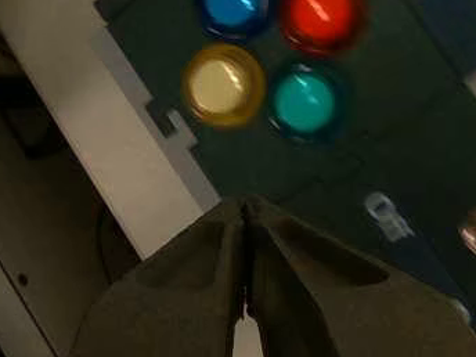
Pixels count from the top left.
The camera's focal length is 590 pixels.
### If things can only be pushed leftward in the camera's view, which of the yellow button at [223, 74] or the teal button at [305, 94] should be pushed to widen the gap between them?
the yellow button

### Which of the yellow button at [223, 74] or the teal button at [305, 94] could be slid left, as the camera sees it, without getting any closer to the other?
the yellow button

